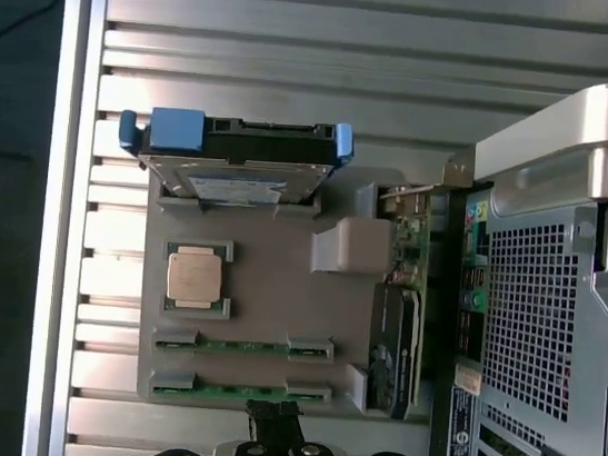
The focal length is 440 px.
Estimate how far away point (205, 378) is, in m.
0.367
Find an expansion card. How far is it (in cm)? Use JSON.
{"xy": [397, 316], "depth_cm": 30.2}
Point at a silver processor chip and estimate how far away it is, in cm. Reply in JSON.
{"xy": [195, 276], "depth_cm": 35.4}
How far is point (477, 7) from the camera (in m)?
0.389
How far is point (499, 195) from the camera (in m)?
0.318
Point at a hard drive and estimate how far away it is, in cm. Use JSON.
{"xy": [235, 166], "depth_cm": 22.7}
